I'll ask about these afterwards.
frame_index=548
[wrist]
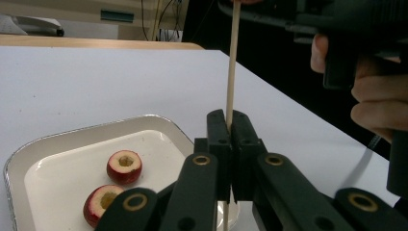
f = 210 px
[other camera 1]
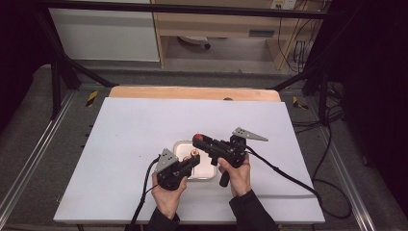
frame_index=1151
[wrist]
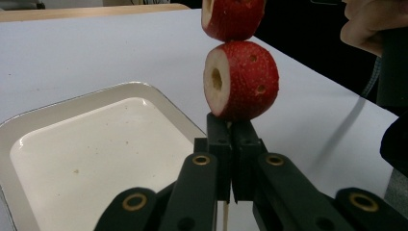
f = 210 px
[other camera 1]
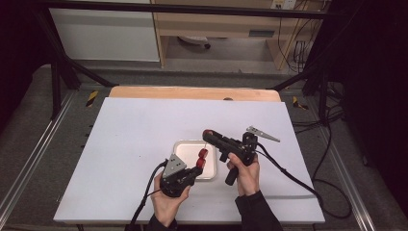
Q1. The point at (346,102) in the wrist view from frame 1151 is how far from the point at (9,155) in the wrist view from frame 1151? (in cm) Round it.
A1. 45 centimeters

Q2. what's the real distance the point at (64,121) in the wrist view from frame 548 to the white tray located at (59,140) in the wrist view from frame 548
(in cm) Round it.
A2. 5 centimeters

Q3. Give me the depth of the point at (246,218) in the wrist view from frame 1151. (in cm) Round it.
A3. 18 centimeters

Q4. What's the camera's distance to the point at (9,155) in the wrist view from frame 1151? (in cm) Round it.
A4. 17 centimeters

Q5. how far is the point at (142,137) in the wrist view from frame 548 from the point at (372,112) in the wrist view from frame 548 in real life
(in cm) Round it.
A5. 21 centimeters

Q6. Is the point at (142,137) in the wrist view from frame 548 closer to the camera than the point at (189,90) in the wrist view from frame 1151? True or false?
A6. true

